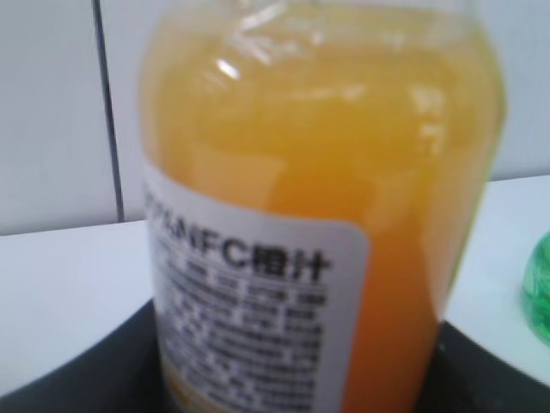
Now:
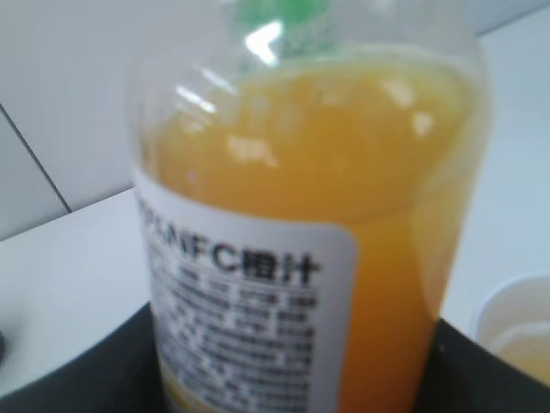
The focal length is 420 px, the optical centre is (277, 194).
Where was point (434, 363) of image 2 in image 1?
on the gripper
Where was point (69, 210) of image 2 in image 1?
[121, 220]
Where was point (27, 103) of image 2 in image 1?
[142, 32]
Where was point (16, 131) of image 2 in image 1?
[103, 70]
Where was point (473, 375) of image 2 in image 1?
on the gripper
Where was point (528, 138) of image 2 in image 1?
out of view
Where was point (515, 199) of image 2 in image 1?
out of view
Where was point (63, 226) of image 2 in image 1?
[110, 245]
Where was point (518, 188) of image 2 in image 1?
out of view
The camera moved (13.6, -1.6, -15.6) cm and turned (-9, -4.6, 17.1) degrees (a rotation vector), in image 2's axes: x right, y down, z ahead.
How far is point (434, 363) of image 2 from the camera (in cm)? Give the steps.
In image 1: it moves with the camera, so can't triangulate
Depth by eye ≈ 7.6 cm
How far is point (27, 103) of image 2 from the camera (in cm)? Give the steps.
In image 1: (142, 32)
Lens distortion: small
With the camera's turn undone = (142, 32) rotated by (9, 4.6, -17.1) degrees = (117, 3)
Parallax in y = 3 - 103 = -100 px
Pixels from centre = 3 - 194 = -191 px
Depth = (focal length * move down - pixels from centre * move ahead) / parallax = (420 * (-1.6) - (-191) * (-15.6)) / (-100) = (-672 - 2979.6) / (-100) = -3651.6 / (-100) = 36.5 cm
